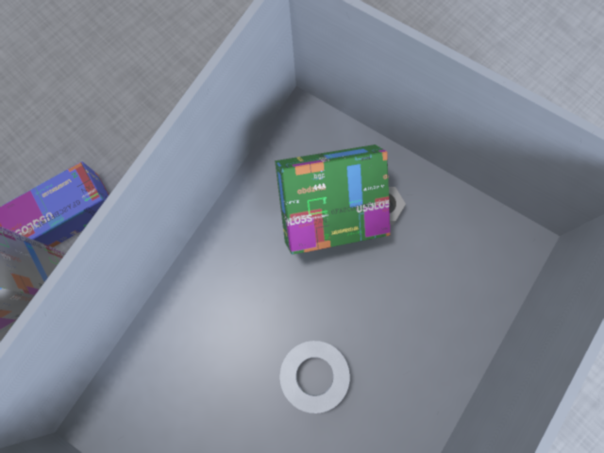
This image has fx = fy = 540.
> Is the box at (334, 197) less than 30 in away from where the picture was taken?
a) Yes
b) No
a
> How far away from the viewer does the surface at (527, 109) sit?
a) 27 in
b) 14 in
b
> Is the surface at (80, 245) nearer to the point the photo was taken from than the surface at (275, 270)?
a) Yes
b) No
a
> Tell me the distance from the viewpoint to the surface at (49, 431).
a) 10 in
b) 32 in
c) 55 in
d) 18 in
d
